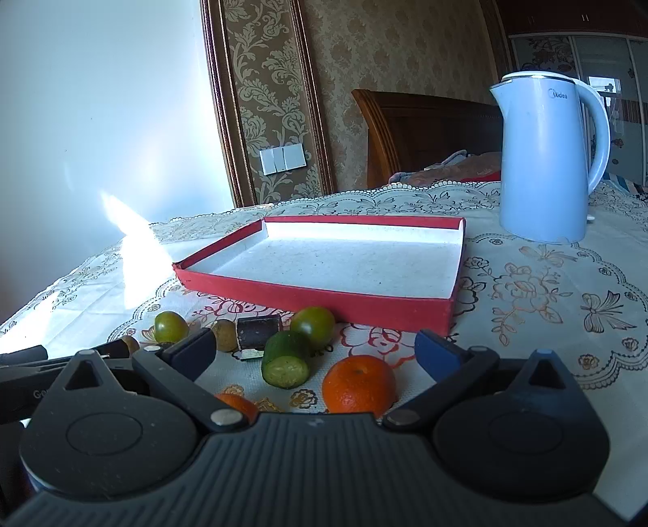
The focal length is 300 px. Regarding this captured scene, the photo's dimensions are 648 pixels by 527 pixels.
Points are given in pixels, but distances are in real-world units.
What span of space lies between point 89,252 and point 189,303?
76.3 cm

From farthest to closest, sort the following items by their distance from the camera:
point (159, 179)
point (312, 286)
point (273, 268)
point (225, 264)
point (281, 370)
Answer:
point (159, 179)
point (225, 264)
point (273, 268)
point (312, 286)
point (281, 370)

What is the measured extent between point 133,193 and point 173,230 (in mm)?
315

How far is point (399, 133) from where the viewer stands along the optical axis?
1245 millimetres

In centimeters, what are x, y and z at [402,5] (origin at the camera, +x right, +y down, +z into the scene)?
(51.1, -146.4, 124.4)

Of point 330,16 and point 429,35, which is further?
point 429,35

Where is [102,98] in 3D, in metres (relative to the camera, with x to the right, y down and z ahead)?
(-0.686, -0.509, 0.694)

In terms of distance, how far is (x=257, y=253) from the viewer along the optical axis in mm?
430

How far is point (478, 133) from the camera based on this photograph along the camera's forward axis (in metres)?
1.700

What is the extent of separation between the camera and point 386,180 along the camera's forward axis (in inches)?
48.44

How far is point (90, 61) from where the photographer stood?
0.623 meters

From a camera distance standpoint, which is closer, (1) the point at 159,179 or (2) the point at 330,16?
(1) the point at 159,179

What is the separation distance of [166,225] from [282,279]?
568 millimetres

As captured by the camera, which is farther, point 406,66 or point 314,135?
point 406,66

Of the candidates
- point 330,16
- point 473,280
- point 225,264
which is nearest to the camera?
point 473,280

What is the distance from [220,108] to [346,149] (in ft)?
1.900

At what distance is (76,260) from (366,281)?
3.161 ft

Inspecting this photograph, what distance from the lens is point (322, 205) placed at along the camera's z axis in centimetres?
62.5

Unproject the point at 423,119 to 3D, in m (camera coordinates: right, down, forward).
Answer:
(0.556, -0.700, 1.360)

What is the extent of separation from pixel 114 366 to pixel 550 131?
45.1 cm

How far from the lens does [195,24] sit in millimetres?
754

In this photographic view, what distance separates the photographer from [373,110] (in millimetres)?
1176

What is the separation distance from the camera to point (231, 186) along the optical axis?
0.947m
